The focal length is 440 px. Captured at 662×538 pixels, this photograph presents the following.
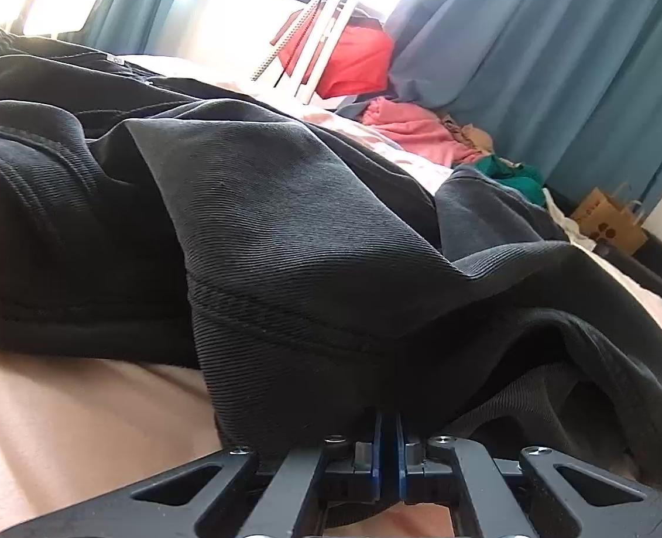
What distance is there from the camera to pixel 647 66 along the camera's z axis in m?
1.447

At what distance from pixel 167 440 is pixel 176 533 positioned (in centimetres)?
7.9

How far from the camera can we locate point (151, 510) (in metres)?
0.065

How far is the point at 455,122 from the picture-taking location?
156.2cm

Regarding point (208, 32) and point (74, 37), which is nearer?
point (74, 37)

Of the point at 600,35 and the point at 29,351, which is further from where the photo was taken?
the point at 600,35

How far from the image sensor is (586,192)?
1746 millimetres

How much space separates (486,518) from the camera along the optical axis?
0.061 m

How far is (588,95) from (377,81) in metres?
0.957

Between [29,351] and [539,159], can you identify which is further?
[539,159]

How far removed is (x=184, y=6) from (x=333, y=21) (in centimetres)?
73.5

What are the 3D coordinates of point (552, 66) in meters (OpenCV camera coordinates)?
(0.853, -0.852, 1.485)

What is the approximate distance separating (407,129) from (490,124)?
464 mm

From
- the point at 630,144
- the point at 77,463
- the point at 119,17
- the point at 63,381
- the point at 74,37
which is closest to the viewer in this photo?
the point at 77,463

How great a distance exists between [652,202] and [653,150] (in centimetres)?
28.3

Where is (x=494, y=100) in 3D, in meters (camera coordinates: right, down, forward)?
(0.620, -0.680, 1.565)

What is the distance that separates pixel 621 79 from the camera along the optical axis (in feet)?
4.913

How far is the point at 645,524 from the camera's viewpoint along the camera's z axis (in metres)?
0.050

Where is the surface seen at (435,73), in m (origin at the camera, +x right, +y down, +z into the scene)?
(0.362, -0.732, 1.485)

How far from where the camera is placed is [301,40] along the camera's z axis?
1.210m

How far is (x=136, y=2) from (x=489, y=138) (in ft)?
4.799

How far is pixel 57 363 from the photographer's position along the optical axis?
0.450 ft

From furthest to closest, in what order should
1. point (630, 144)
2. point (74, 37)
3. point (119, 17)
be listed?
point (630, 144), point (119, 17), point (74, 37)
